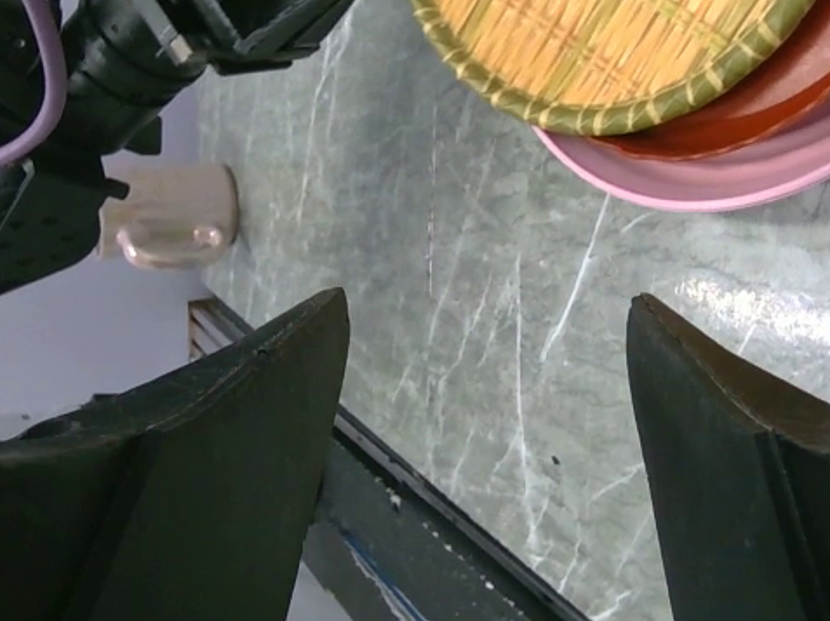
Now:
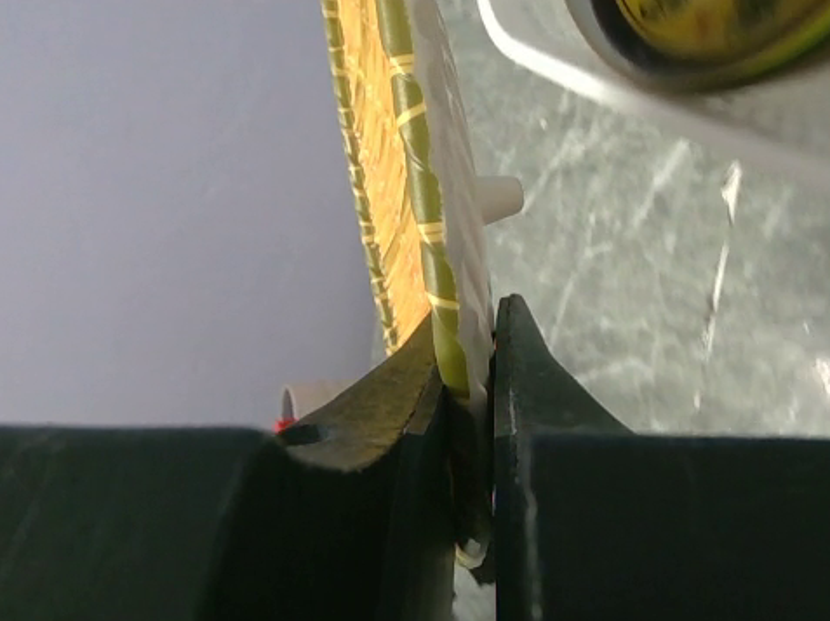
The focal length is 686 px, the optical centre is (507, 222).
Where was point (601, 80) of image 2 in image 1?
out of view
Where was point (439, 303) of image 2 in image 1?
moved
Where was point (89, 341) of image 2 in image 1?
out of view
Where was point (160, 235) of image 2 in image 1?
out of view
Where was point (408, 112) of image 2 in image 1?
moved
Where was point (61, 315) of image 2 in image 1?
out of view
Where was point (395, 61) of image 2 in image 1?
moved
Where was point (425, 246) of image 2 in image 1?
moved
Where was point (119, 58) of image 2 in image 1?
out of view
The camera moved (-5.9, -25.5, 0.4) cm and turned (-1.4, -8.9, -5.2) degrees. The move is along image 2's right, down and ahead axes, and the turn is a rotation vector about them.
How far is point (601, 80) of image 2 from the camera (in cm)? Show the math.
In image 1: out of view, so can't triangulate
Depth ~ 26.4 cm
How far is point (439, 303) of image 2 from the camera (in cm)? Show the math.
In image 1: it moved, so can't triangulate
Depth ~ 10.2 cm
